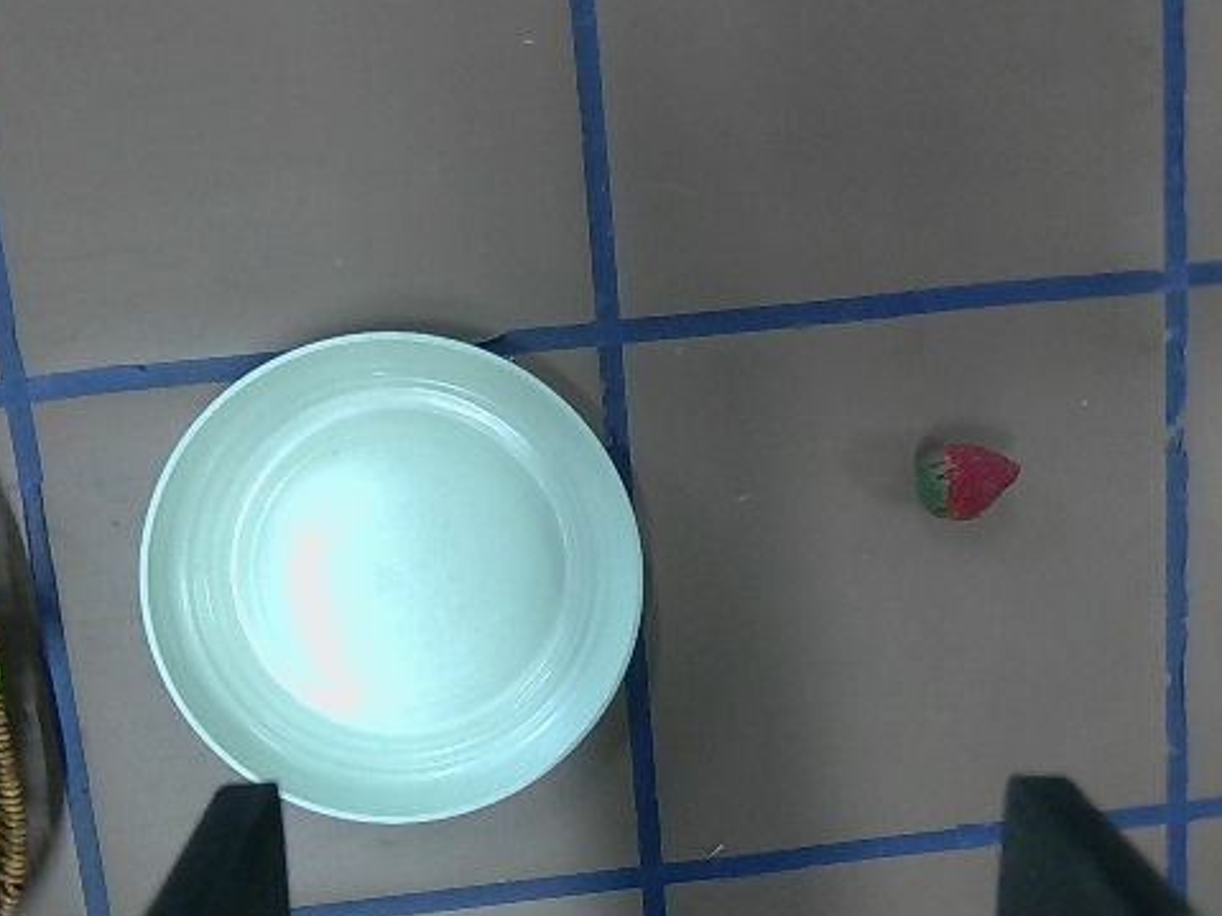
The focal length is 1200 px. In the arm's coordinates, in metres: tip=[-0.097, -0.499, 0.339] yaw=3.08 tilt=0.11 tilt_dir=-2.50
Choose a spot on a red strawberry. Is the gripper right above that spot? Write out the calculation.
Red strawberry: pixel (963, 478)
Spot straight below the gripper: (536, 499)
Gap right in the picture ≈ 0.169 m
Gap up in the picture ≈ 0.006 m
Picture right, in the arm's axes = (cos(yaw), sin(yaw)) = (cos(3.08), sin(3.08)) = (-0.998, 0.062)
Picture up, in the arm's axes = (-sin(yaw), cos(yaw)) = (-0.062, -0.998)
Move = gap right × picture right + gap up × picture up = 0.169 × (-0.998, 0.062) + 0.006 × (-0.062, -0.998) = (-0.169, 0.004) m
New position = tip + move = (-0.097, -0.499) + (-0.169, 0.004) = (-0.266, -0.495) m
Distance to move = √((-0.169)² + 0.004²) = 0.169 m
Lined up (within 0.02 m)? 0.169 ≥ 0.02, so no
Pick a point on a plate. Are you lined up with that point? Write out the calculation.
Plate: pixel (391, 557)
Spot straight below the gripper: (536, 499)
Gap right in the picture ≈ -0.060 m
Gap up in the picture ≈ -0.022 m
Picture right, in the arm's axes = (cos(yaw), sin(yaw)) = (cos(3.08), sin(3.08)) = (-0.998, 0.062)
Picture up, in the arm's axes = (-sin(yaw), cos(yaw)) = (-0.062, -0.998)
Move = gap right × picture right + gap up × picture up = -0.060 × (-0.998, 0.062) + (-0.022) × (-0.062, -0.998) = (0.061, 0.018) m
New position = tip + move = (-0.097, -0.499) + (0.061, 0.018) = (-0.036, -0.481) m
Distance to move = √(0.061² + 0.018²) = 0.064 m
Lined up (within 0.02 m)? 0.064 ≥ 0.02, so no
